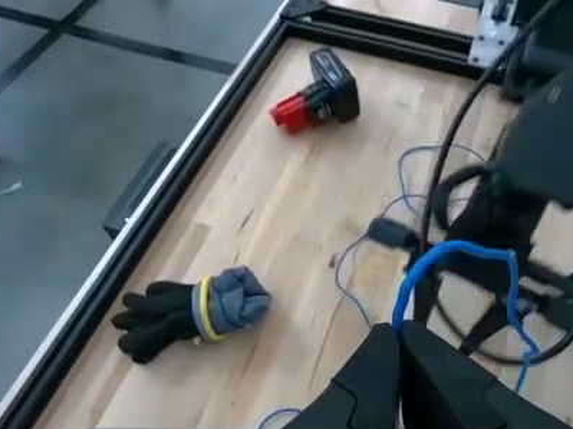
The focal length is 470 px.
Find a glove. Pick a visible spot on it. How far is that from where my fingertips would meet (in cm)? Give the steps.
Where the fingertips would meet: at (392, 343), depth ~ 11.0 cm
Glove: at (181, 310), depth ~ 44.5 cm
Ahead = object depth - fingertip depth = 44.5 - 11.0 = 33.5 cm
Right of the fingertips ~ -17.0 cm
Down from the fingertips ~ 2.8 cm
Straight-line distance = sqrt(ahead**2 + right**2 + down**2) = sqrt(33.5**2 + (-17.0)**2 + 2.8**2) = 37.7 cm
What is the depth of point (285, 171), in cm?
58.7
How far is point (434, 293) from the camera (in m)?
0.39
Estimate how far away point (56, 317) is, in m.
1.32
